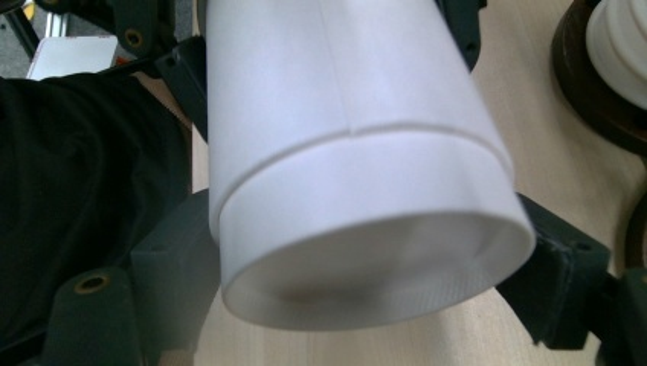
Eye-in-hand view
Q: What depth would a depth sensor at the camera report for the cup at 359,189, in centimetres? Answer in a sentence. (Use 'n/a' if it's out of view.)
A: The camera is separated from the cup at 359,189 by 5 centimetres.
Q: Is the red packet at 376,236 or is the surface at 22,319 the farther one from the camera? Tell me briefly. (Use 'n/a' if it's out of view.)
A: n/a
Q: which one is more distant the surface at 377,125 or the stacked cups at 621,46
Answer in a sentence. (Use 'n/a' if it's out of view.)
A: Of the two, the surface at 377,125 and the stacked cups at 621,46, the farther is the stacked cups at 621,46.
